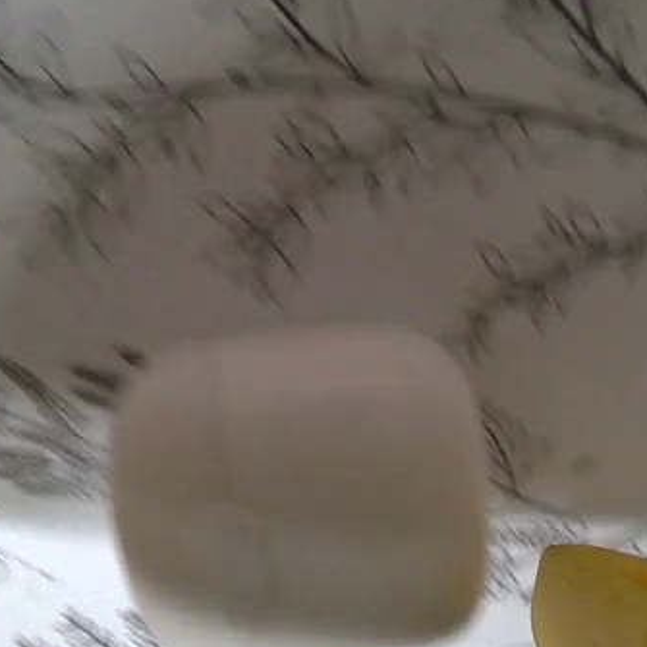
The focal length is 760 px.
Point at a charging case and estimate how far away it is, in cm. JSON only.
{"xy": [298, 479], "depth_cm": 8.3}
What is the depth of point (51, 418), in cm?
10.4
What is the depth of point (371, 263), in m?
0.094
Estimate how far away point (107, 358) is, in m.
0.100
